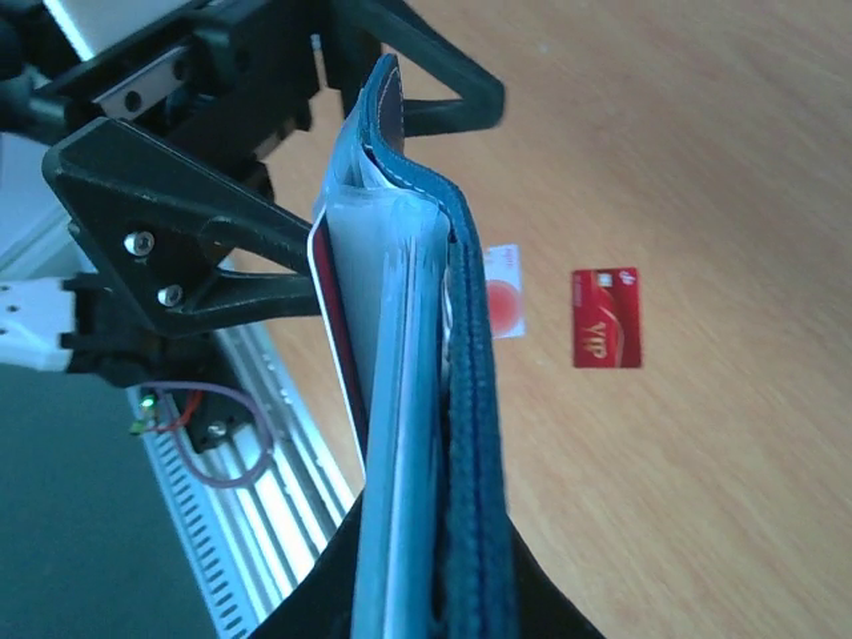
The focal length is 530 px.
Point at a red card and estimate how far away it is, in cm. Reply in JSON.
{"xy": [607, 332], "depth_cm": 42.8}
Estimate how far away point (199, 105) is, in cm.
16.8
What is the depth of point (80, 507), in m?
0.542
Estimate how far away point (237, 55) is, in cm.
16.1
